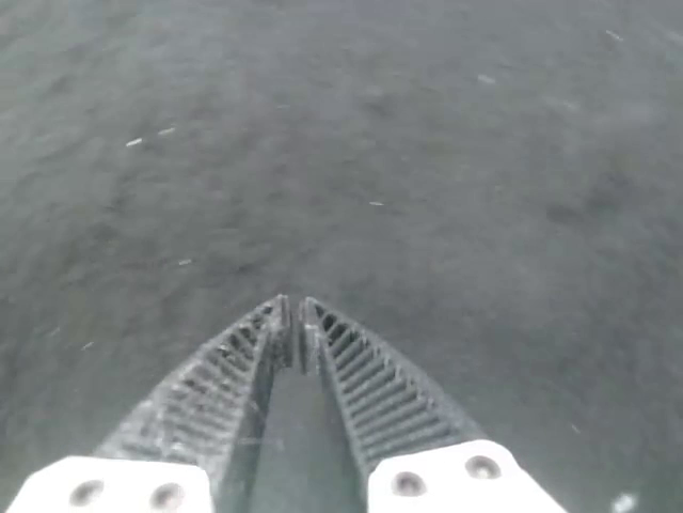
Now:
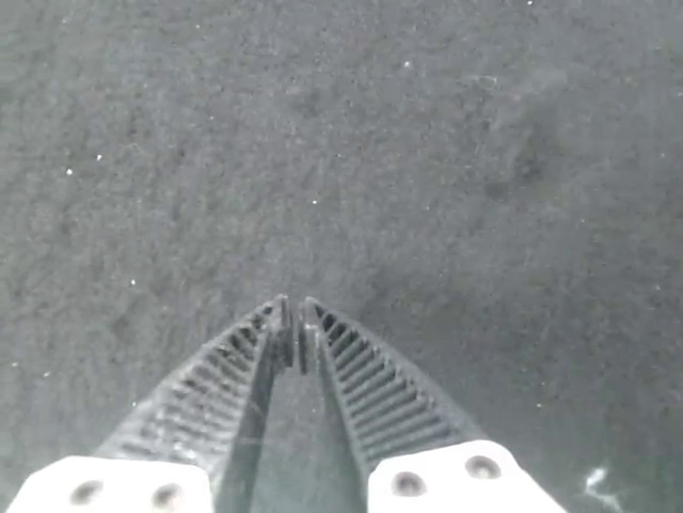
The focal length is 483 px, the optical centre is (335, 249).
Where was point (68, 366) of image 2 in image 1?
[114, 335]
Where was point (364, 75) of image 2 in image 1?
[439, 82]
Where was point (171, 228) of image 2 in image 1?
[231, 210]
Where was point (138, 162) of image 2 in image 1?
[204, 141]
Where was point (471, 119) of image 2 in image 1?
[541, 139]
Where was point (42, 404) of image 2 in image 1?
[82, 371]
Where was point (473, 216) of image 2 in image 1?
[533, 235]
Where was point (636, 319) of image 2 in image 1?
[680, 355]
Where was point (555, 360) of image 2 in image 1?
[599, 387]
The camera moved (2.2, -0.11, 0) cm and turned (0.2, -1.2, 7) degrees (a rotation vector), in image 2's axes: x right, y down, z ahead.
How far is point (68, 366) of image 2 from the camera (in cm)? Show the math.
In image 1: (114, 335)
Lens distortion: small
Corrected for the turn = (114, 335) rotated by (-0.2, 1.2, -7) degrees = (138, 361)
Parallax in x = 138 - 68 = 70 px
Pixels from centre = 138 - 335 = -197 px
Depth = (focal length × move right - pixels from centre × move ahead) / parallax = (483 × 2.2 - (-197) × 0) / 70 = (1062.6 - 0) / 70 = 1062.6 / 70 = 15.2 cm
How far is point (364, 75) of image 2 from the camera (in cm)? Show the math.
In image 1: (439, 82)
Lens distortion: small
Corrected for the turn = (439, 82) rotated by (-0.2, 1.2, -7) degrees = (428, 71)
Parallax in x = 428 - 364 = 64 px
Pixels from centre = 428 - 335 = 93 px
Depth = (focal length × move right - pixels from centre × move ahead) / parallax = (483 × 2.2 - 93 × 0) / 64 = (1062.6 - 0) / 64 = 1062.6 / 64 = 16.6 cm
